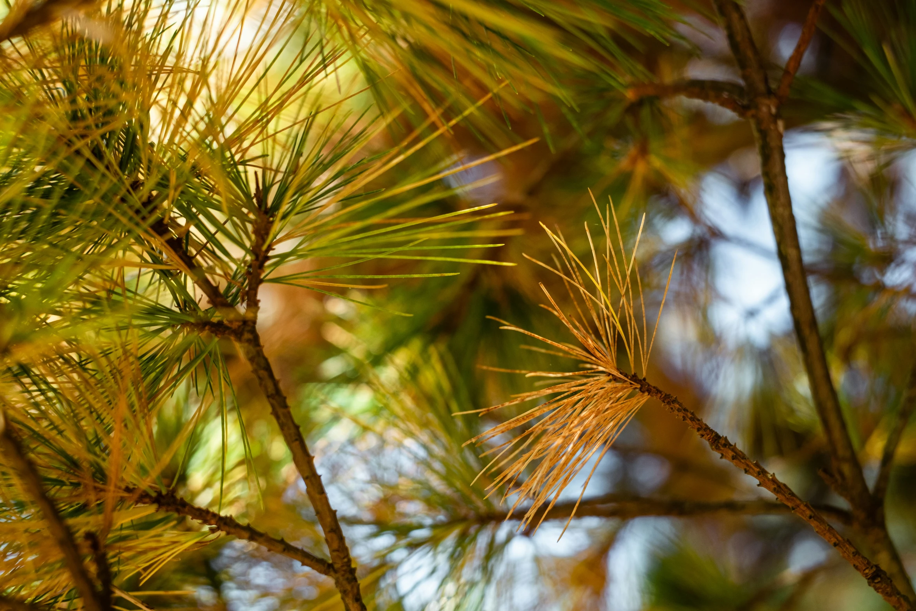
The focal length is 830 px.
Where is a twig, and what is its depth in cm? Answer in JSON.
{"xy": [644, 509], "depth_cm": 52.1}
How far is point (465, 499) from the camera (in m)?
0.55
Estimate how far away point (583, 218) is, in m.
0.70
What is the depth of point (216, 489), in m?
0.59
